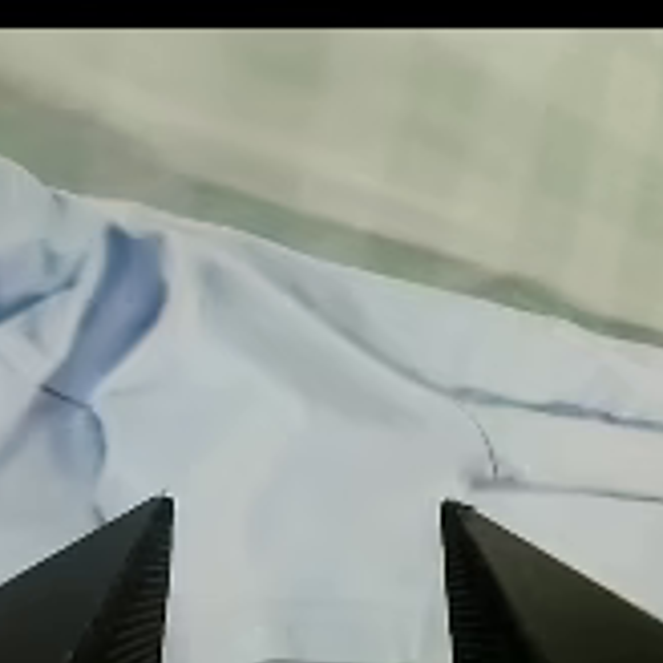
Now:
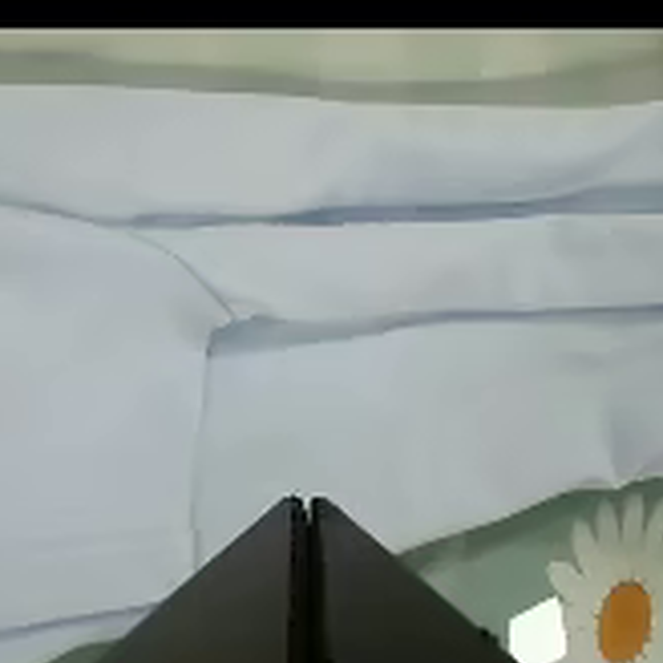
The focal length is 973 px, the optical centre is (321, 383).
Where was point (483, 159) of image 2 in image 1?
out of view
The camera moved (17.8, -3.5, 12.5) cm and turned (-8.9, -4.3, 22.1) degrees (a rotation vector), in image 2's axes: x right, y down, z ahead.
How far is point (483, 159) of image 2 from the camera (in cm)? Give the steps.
Same point in image 1: out of view, so can't triangulate
Estimated depth ≈ 38.4 cm
